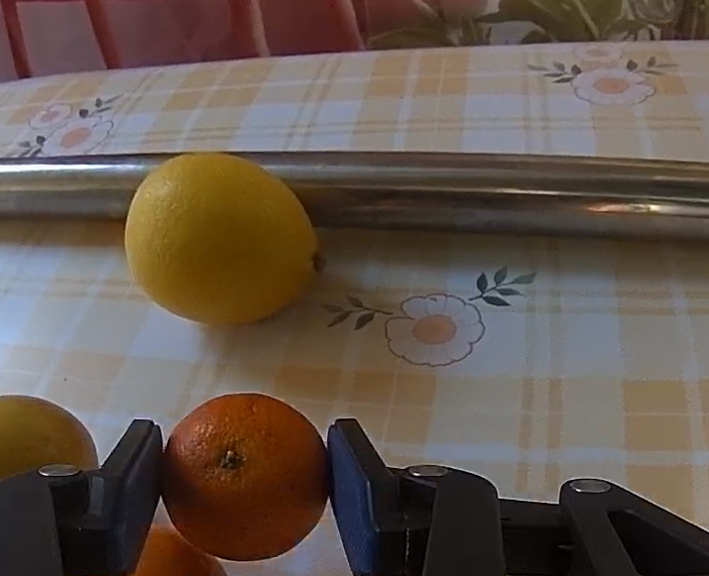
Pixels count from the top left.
- For this image, determine the depth of the greenish-yellow round fruit at (12, 445).
1: 8.4 cm
2: 17.1 cm
- 2: 17.1 cm
- Need depth of the lemon at (220, 237) from the camera.
1: 42.2 cm
2: 159.9 cm
3: 82.1 cm
4: 21.7 cm
- 4: 21.7 cm
- Which has the lower depth value, the smaller orange at (245, 480) or the long metal pole at (577, 192)?
1: the long metal pole
2: the smaller orange
- 2: the smaller orange
- Of the spot at (686, 51) and the spot at (681, 272), is the latter farther from the camera?
1: No
2: Yes
- 1: No
- How much farther from the camera is the spot at (164, 424) than the spot at (240, 405)?
1: 35.3 cm
2: 69.9 cm
3: 17.8 cm
4: 9.0 cm
- 4: 9.0 cm
- Is the spot at (122, 296) less than 60 cm out from the lens?
1: Yes
2: No
- 1: Yes
- What is the distance between the camera and the spot at (639, 282)?
1: 71.0 cm
2: 23.3 cm
3: 40.7 cm
- 2: 23.3 cm
- Does the spot at (416, 133) fall at a range of less than 20 cm from the camera?
1: No
2: Yes
- 1: No
